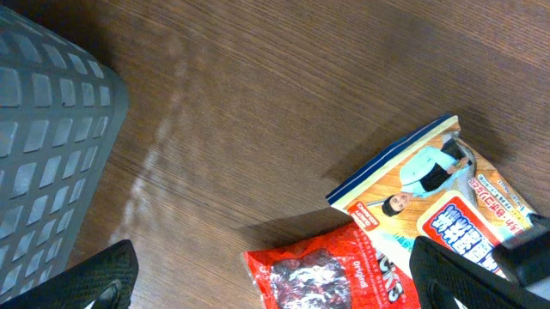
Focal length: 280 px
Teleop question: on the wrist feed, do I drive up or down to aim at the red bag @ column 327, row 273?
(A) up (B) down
B
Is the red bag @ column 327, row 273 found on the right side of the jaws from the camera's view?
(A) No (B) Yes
B
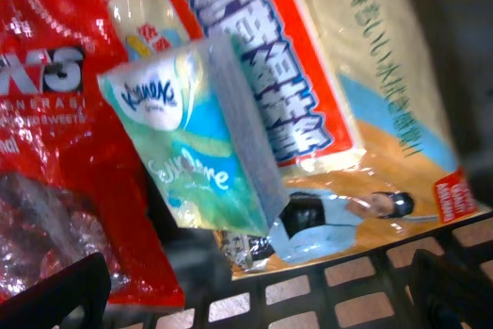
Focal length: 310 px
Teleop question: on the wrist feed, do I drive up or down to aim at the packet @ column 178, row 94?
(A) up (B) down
A
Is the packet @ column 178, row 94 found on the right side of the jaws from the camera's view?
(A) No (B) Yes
A
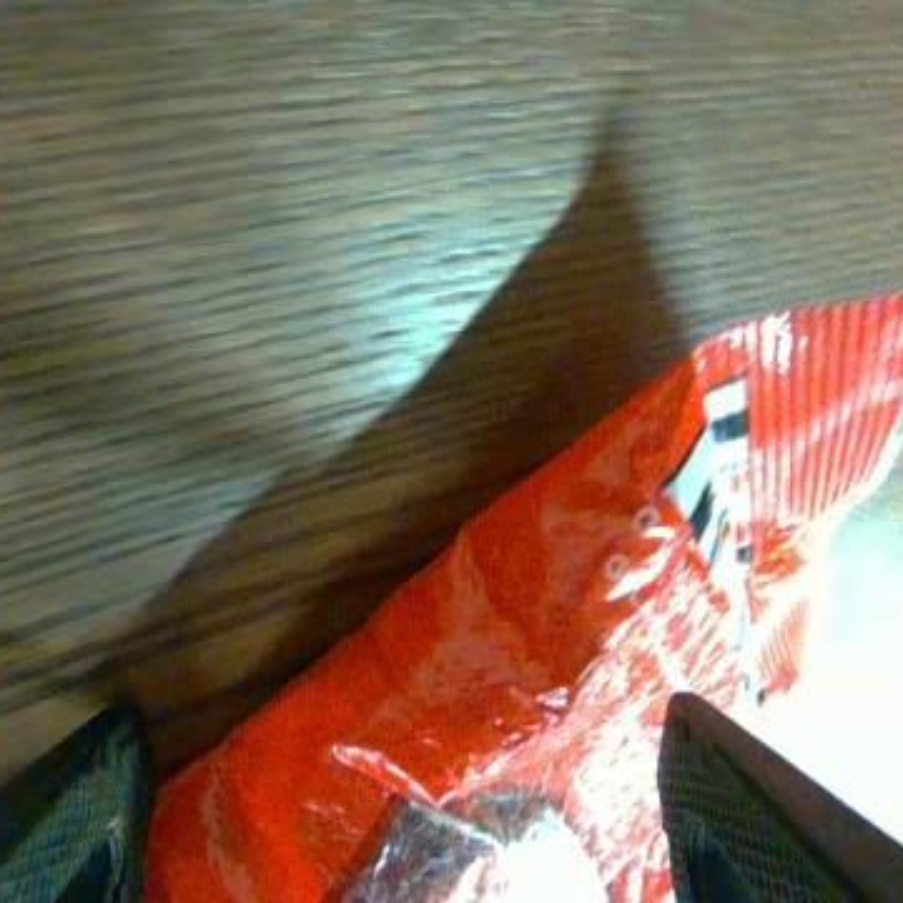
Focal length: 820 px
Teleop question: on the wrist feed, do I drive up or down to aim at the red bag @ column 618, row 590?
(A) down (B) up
B
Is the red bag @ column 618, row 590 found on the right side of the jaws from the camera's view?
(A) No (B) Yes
B
